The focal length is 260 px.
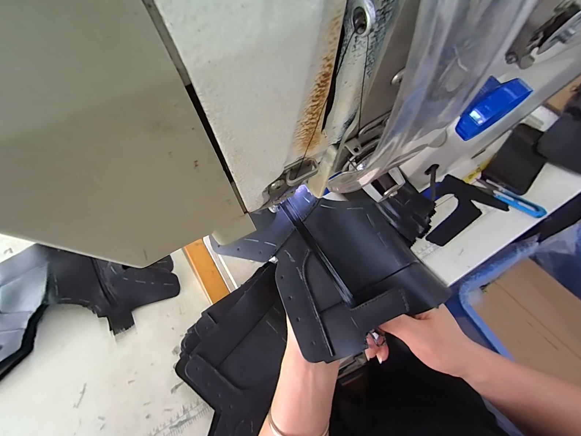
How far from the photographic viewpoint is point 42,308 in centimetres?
40.7

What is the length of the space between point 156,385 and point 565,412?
0.477 meters

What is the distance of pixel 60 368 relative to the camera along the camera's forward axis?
0.390 meters

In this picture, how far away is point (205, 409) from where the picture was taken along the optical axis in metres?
0.354

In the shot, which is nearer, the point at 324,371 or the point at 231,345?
the point at 324,371

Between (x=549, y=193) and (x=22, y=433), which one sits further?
(x=549, y=193)

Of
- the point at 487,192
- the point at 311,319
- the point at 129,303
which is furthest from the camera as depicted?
the point at 487,192

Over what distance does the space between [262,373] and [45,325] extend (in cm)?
37.7

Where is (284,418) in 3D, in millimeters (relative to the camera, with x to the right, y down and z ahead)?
(-6, 197, 251)

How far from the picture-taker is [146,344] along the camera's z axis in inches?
15.67

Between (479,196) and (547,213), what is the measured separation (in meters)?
0.101

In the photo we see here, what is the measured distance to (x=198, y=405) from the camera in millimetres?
358

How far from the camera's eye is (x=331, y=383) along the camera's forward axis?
0.254 meters

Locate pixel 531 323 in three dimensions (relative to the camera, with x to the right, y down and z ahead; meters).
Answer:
(0.638, 0.280, 0.680)

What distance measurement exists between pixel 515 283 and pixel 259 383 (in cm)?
75.0

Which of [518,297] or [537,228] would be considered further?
[518,297]

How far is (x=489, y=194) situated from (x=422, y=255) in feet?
0.599

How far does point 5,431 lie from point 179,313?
27.4 cm

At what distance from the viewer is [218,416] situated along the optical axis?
13.25 inches

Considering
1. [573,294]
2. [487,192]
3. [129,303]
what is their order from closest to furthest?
[129,303] → [487,192] → [573,294]

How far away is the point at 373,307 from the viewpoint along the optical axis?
0.222 m

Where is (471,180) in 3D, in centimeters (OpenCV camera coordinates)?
(34.1, -7.0, 48.5)

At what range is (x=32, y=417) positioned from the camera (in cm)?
36.7
